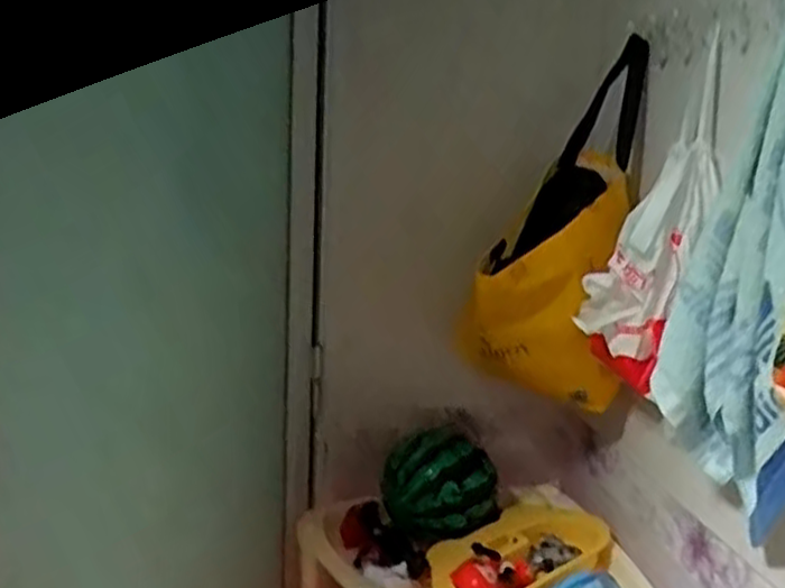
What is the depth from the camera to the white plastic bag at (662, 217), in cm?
85.7
